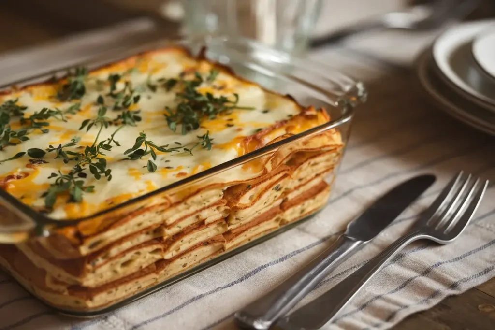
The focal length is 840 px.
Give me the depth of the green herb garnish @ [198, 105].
roughly 538 mm
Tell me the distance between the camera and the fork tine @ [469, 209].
roughly 521 mm
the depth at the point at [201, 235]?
roughly 470 mm
